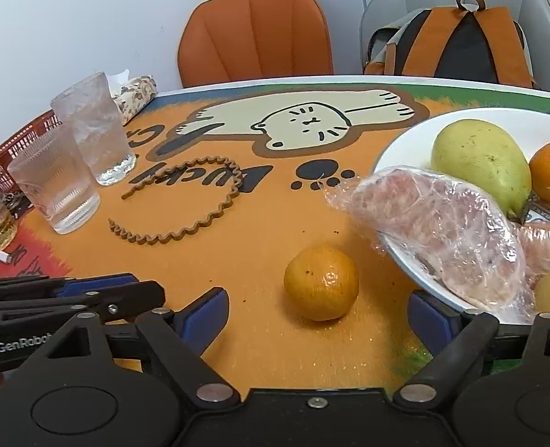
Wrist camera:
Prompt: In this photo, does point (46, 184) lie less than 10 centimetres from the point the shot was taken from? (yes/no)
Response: No

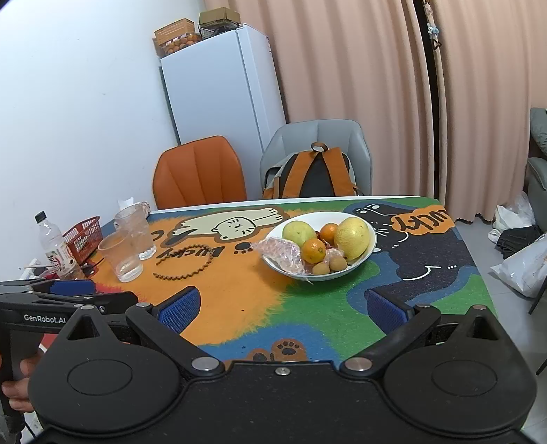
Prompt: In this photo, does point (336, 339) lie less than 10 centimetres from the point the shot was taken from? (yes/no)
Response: No

